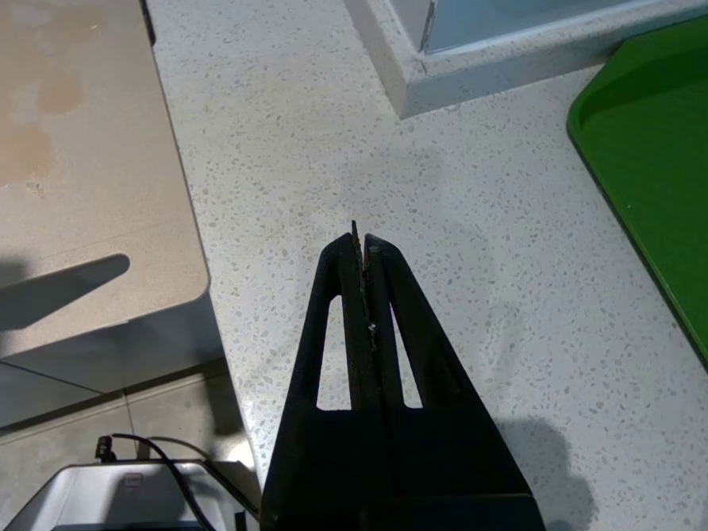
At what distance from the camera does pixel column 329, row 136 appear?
0.38 metres
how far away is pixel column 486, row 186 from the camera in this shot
0.37 metres
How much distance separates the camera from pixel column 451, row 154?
0.38 metres
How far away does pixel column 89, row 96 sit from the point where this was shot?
0.38 metres
